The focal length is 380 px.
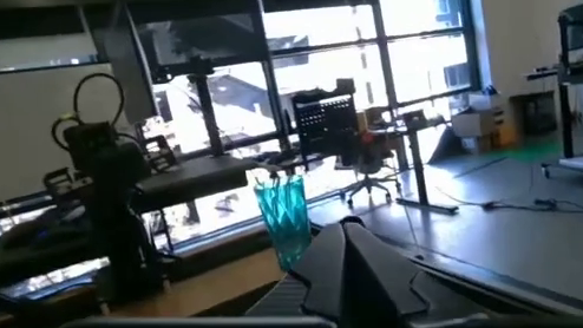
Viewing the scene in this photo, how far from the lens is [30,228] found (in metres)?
1.093

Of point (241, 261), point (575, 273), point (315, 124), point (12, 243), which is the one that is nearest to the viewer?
point (241, 261)

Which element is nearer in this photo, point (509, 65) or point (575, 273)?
point (575, 273)

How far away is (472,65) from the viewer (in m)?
4.863

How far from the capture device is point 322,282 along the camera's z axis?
0.069 meters

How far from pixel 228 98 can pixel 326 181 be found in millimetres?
1252

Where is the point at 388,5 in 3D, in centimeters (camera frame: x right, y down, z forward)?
(112.3, -182.6, 440.6)

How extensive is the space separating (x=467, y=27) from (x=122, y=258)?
520.3 cm

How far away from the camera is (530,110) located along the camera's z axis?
445.7 centimetres

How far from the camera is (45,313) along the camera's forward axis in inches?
26.78

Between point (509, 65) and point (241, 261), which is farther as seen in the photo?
point (509, 65)

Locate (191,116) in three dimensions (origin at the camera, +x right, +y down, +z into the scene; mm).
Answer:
(-797, -381, 3130)

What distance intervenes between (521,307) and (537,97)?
4.721 metres

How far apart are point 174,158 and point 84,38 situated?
311.4cm

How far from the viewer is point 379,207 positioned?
3757 millimetres

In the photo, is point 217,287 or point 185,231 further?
point 185,231

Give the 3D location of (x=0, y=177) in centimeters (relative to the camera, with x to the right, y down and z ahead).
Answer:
(-187.9, 9.0, 254.6)

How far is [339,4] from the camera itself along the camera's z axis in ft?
13.773

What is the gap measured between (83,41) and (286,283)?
12.059 ft

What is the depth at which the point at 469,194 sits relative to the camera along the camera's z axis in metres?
3.522

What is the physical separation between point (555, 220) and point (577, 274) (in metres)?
0.809

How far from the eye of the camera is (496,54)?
14.605ft

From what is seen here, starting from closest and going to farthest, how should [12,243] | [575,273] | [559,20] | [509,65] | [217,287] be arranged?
[217,287] → [12,243] → [575,273] → [559,20] → [509,65]
